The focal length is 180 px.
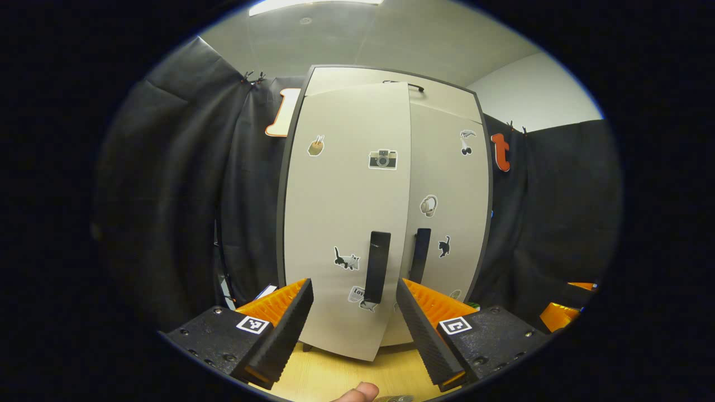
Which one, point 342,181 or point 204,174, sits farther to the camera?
point 204,174

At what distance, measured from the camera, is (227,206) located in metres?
0.648

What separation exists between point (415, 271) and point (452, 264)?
0.134 m

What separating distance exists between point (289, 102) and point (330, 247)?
0.755m

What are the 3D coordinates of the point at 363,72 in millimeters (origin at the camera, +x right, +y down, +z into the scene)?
(22, -416, 369)

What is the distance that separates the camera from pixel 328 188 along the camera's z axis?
325mm

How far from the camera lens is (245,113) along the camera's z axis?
2.120 ft

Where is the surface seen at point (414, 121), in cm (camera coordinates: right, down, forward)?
(13.1, -21.0, 34.7)

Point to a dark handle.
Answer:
[377, 267]

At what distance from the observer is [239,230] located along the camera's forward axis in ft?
2.227

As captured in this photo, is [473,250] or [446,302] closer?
[446,302]

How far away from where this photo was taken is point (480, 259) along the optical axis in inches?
13.77

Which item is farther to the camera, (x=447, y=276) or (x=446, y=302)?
(x=447, y=276)

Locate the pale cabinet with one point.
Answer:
(385, 100)

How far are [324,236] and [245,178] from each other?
59.1cm

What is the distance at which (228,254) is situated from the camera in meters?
0.649

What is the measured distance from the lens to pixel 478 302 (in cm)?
77.6

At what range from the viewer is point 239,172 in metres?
0.666

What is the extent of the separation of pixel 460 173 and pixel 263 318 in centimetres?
42.4
